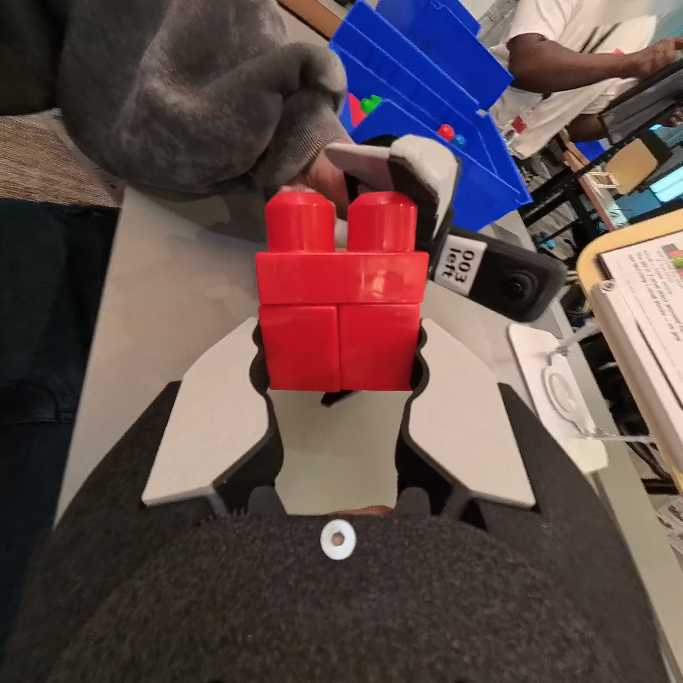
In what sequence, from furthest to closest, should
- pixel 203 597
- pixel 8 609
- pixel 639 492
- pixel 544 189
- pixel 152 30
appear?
1. pixel 544 189
2. pixel 639 492
3. pixel 8 609
4. pixel 152 30
5. pixel 203 597

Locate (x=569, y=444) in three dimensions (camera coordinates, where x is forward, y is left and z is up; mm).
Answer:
(409, -325, -146)

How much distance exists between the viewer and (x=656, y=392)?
0.284 meters

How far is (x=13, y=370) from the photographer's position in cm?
23.2

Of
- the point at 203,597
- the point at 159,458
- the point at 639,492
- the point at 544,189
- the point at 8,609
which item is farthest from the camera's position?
the point at 544,189

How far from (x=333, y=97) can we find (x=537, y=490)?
24.2cm

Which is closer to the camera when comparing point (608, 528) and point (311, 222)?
point (608, 528)

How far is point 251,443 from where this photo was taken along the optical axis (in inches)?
2.75

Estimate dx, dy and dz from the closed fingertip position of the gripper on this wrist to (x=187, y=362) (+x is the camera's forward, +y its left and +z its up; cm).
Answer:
(4.8, 10.2, -2.4)

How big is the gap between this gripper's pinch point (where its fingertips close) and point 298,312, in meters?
0.036

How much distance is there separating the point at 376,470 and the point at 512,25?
126.0cm

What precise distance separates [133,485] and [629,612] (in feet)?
0.299

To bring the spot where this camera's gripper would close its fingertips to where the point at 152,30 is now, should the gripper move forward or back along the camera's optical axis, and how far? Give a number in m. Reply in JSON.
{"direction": "forward", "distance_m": 0.022}

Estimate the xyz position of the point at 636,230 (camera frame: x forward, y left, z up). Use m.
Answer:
(0.345, -0.355, 0.133)

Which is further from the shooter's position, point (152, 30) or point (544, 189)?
point (544, 189)

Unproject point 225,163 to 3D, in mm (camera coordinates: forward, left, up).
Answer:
(195, 79, 121)

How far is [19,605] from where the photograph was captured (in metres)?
0.190

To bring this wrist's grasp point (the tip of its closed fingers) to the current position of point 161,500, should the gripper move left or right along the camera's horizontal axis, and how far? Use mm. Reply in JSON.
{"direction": "left", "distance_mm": 36}

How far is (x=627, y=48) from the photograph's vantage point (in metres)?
0.855

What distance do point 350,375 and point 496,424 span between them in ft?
0.191

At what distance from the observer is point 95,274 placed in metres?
0.288

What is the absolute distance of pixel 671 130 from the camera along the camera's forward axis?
3530mm

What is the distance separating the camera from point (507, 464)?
0.065m

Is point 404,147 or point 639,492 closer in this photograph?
point 404,147

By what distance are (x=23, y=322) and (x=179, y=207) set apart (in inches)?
6.58

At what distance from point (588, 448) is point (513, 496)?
51.9cm

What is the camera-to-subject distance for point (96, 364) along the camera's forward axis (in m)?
0.166
